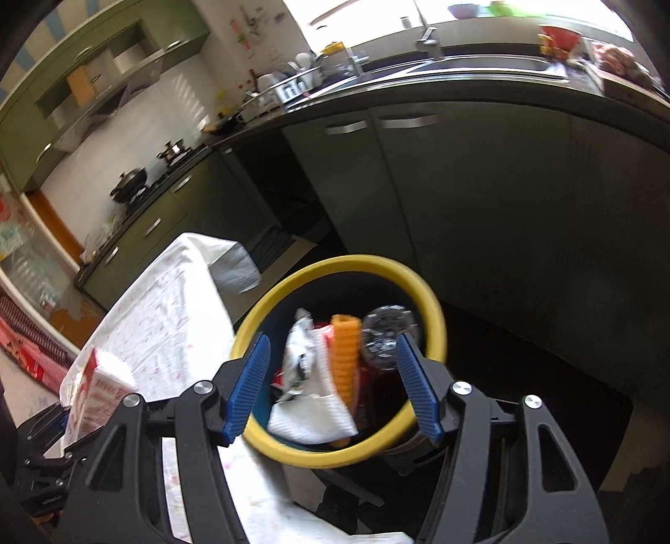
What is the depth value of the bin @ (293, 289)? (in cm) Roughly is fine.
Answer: 32 centimetres
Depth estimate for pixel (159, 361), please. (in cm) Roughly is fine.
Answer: 25 centimetres
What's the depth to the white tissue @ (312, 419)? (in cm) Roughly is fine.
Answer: 21 centimetres
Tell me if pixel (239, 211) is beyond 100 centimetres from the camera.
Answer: yes
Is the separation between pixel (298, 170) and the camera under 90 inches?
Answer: yes
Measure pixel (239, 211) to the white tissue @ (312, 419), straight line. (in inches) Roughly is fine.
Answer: 63 inches
